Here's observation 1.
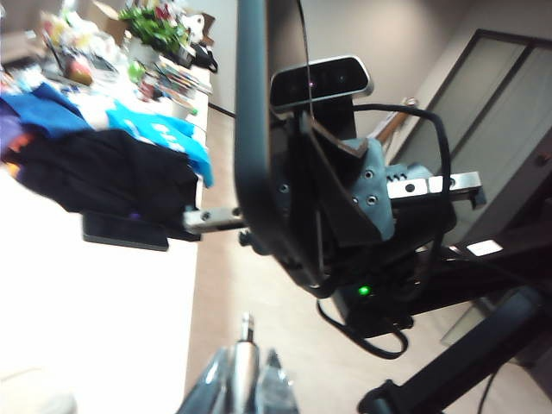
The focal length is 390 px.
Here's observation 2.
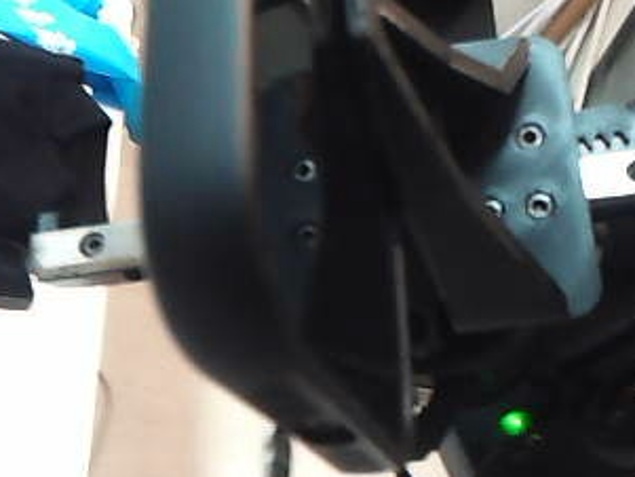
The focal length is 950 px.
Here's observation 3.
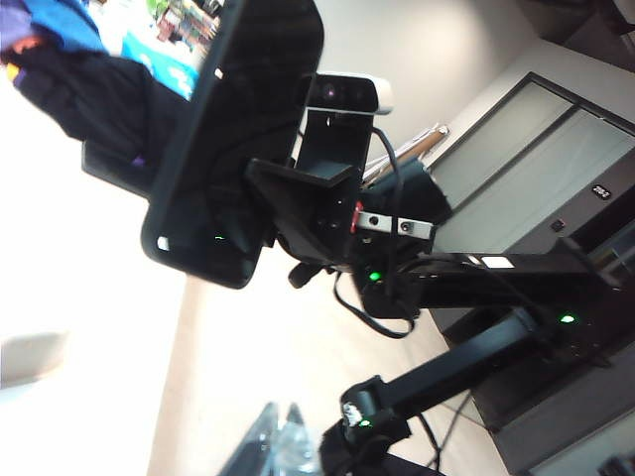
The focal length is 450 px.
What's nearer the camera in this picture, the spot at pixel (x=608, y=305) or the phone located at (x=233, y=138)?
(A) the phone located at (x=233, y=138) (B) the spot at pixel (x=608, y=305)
A
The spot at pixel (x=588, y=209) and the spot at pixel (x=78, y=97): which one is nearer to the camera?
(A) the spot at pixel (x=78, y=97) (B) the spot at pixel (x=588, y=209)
A
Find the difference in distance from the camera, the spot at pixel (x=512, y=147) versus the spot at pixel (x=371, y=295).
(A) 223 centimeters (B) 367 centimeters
B
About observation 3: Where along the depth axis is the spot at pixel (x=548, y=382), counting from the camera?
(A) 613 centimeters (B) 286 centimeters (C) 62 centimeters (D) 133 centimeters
B
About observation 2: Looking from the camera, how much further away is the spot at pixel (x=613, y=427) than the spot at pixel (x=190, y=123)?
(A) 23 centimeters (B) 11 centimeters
A
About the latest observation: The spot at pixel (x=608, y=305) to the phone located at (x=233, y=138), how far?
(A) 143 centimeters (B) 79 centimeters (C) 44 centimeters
C
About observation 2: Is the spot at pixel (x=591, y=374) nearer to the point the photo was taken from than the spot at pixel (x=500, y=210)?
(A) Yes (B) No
B
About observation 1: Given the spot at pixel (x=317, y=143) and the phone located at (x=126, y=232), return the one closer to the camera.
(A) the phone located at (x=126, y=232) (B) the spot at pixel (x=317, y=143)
B
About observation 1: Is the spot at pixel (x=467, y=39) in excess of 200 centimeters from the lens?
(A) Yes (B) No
A
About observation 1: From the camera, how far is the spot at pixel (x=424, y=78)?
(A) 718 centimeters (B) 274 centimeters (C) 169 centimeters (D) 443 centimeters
D
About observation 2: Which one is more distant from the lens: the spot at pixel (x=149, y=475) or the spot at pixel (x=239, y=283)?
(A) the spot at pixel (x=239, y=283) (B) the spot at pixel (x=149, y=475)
B
